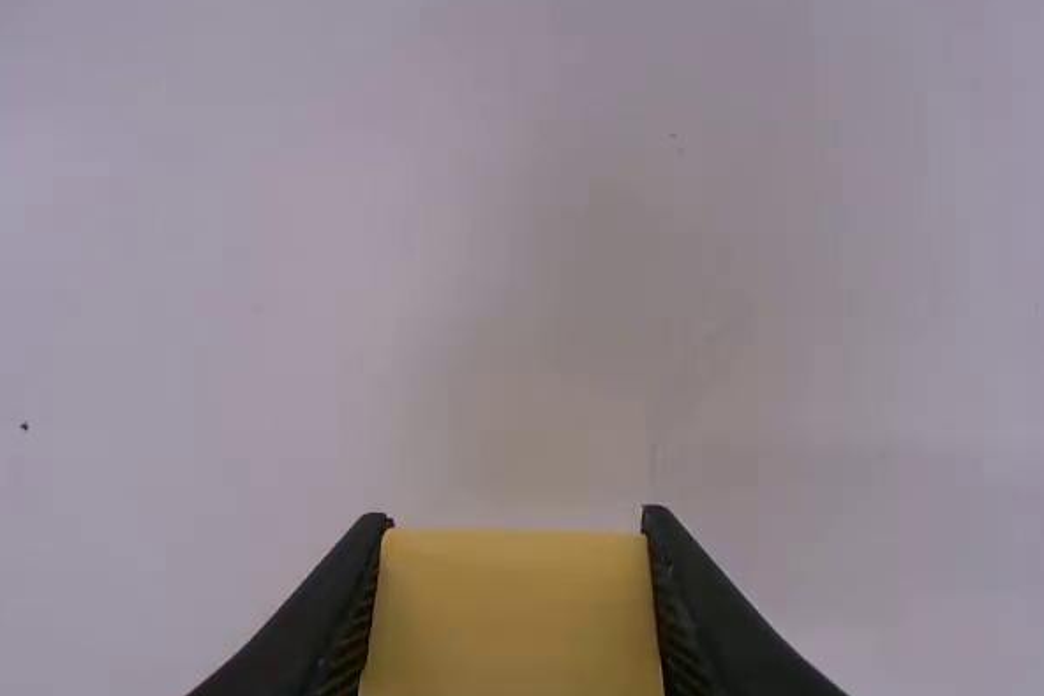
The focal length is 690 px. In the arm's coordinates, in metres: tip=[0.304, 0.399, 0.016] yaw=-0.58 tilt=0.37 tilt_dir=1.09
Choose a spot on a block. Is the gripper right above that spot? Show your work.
Block: at (515, 624)
Going straight down, the gripper lands at: (511, 550)
Error right in the image ≈ 0.001 m
Error up in the image ≈ 0.000 m
Image right, in the arm's axes = (cos(yaw), sin(yaw)) = (cos(-0.58), sin(-0.58)) = (0.836, -0.548)
Image up, in the arm's axes = (-sin(yaw), cos(yaw)) = (0.548, 0.836)
Move = error right × image right + error up × image up = 0.001 × (0.836, -0.548) + 0.000 × (0.548, 0.836) = (0.001, -0.001) m
Goal = tip + move = (0.304, 0.399) + (0.001, -0.001) = (0.305, 0.398) m
Length of the move = √(0.001² + (-0.001)²) = 0.001 m
Lined up (within 0.02 m)? 0.001 < 0.02, so yes
